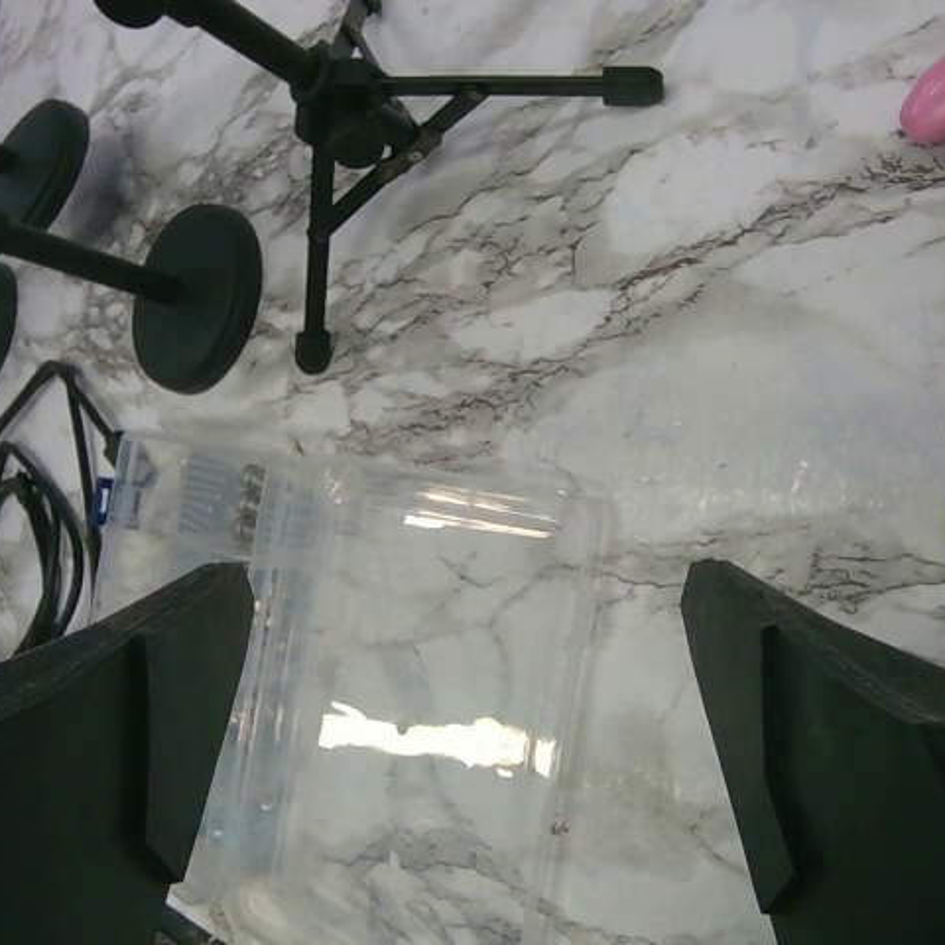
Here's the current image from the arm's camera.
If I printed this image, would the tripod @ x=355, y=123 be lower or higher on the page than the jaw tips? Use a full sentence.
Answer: The tripod @ x=355, y=123 is higher in the image.
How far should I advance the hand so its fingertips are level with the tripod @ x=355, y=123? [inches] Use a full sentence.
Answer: The forward offset of the tripod @ x=355, y=123 from the gripper's fingertips along the tool axis is 8.4 in.
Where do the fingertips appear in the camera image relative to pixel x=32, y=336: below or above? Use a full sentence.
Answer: In the camera image, the fingertips are below pixel x=32, y=336.
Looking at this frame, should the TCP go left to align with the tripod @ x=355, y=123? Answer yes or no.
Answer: yes
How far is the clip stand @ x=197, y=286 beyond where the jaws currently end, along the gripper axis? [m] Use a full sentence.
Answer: The forward offset of the clip stand @ x=197, y=286 from the gripper's fingertips along the tool axis is 0.275 m.
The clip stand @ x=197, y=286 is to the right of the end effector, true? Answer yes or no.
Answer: no
